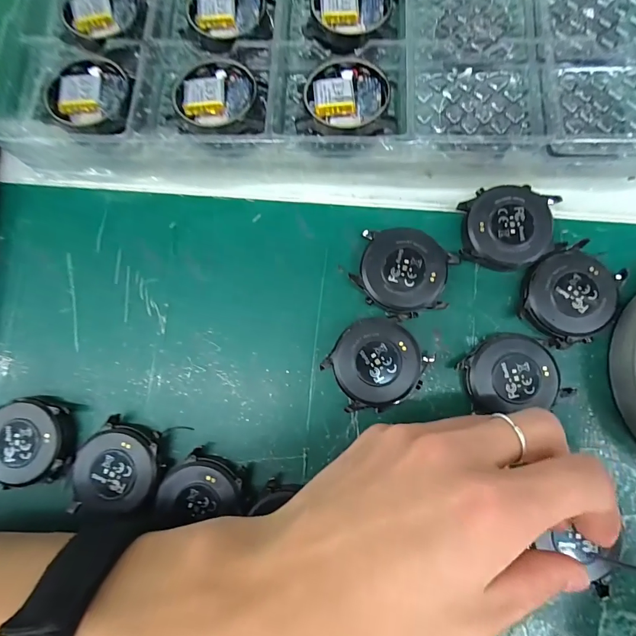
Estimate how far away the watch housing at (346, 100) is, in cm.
20.3
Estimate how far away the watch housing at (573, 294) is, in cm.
19.6
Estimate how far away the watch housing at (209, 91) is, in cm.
20.6
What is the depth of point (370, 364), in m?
0.192
